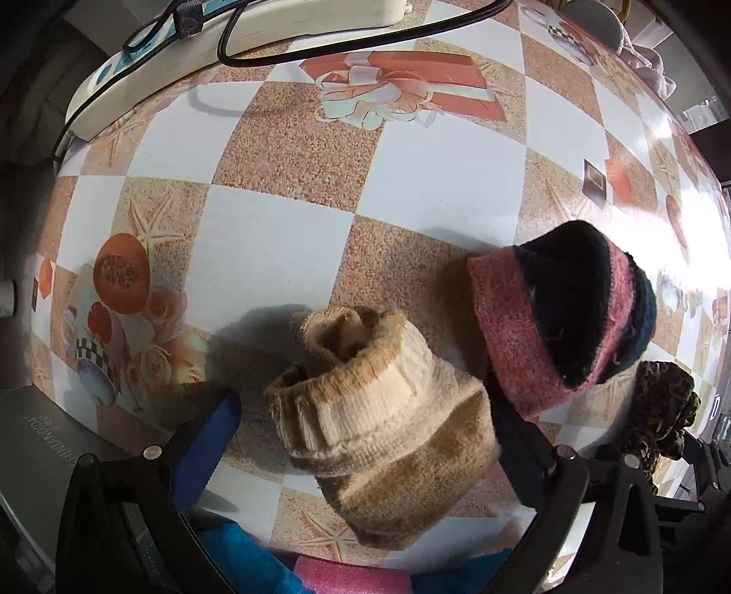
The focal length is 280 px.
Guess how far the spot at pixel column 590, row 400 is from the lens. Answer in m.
0.110

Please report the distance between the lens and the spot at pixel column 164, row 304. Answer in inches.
4.3

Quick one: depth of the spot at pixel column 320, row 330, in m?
0.084

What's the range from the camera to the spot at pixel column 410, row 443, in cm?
6.3

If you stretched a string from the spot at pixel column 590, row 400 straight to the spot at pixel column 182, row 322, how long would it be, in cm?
21.2

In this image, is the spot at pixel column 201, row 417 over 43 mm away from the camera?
Yep.

